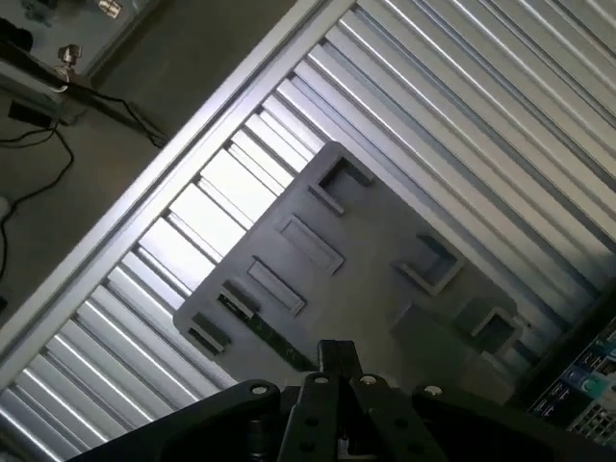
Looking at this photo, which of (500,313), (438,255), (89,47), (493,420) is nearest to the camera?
(493,420)

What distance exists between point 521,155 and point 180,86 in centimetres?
104.1

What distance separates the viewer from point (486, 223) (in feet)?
1.06

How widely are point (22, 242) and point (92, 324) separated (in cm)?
107.8

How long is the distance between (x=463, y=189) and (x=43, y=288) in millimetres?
371

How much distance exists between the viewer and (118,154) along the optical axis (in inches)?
45.12

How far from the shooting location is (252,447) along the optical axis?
0.10m

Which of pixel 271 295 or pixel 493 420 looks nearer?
pixel 493 420

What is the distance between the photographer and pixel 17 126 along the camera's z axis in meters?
1.16

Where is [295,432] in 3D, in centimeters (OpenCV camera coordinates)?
(-0.2, 4.2, 8.0)

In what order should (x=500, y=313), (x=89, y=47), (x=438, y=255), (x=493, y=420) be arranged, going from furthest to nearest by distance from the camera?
(x=89, y=47) → (x=438, y=255) → (x=500, y=313) → (x=493, y=420)

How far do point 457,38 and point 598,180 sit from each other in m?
0.17

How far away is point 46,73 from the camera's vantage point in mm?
381

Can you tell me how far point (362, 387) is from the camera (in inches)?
4.11

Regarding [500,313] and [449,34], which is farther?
[449,34]

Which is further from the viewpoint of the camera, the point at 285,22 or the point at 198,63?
the point at 198,63

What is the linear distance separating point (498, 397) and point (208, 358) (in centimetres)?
22.5

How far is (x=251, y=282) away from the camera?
0.31 meters

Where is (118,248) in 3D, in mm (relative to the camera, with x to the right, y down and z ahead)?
(-161, 11, 323)

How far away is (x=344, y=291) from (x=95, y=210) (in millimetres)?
1074

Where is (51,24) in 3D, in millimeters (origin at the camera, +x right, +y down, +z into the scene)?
(-695, -573, 1018)

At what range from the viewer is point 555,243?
1.064ft

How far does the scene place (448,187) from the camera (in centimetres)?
32.5
